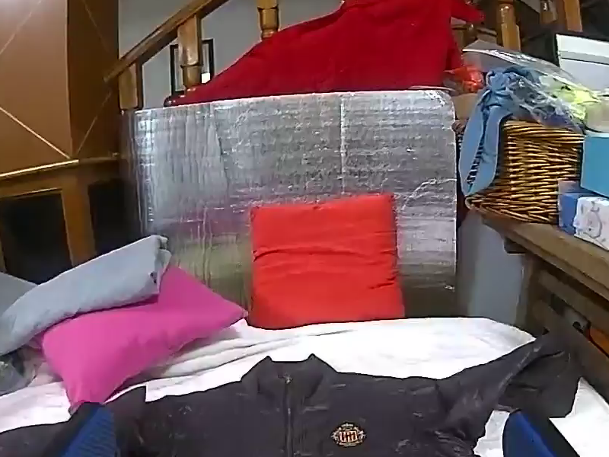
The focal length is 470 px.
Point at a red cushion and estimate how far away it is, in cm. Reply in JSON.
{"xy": [328, 256], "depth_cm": 126.1}
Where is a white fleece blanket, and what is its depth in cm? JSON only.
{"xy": [603, 438], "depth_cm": 58.0}
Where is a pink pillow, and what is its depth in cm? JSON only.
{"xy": [96, 352], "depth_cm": 79.8}
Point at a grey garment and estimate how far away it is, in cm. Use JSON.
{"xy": [7, 311], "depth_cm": 90.2}
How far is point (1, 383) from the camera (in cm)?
82.6
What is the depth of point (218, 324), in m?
0.922
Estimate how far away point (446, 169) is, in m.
1.285
